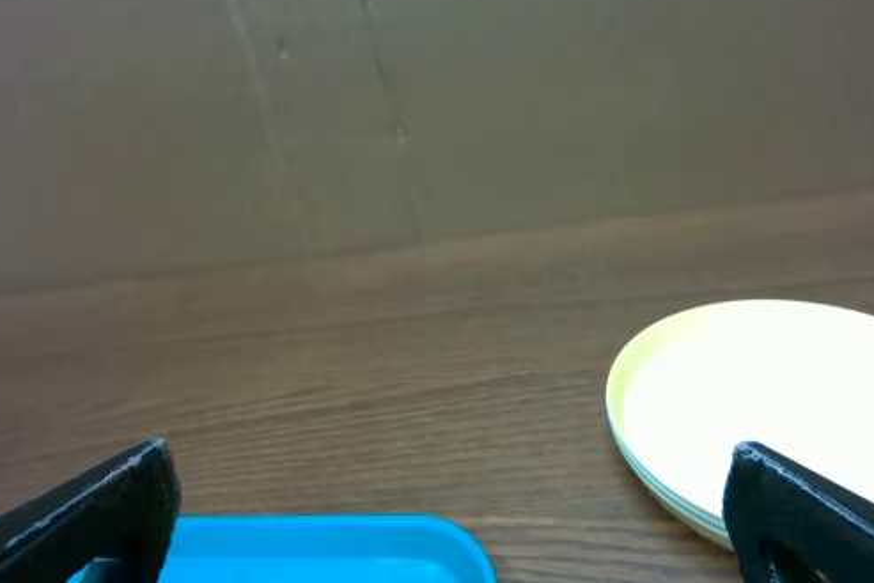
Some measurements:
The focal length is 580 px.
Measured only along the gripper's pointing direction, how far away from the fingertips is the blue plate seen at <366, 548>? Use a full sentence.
Ignoring sideways offset, the blue plate seen at <366, 548> is ahead of the fingertips along the approach axis by 13.7 centimeters.
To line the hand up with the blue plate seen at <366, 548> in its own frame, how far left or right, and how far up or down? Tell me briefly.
Go 4.4 centimeters left and 18.8 centimeters down.
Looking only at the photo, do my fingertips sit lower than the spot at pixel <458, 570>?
No.
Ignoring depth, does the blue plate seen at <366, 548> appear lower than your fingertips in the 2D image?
Yes.
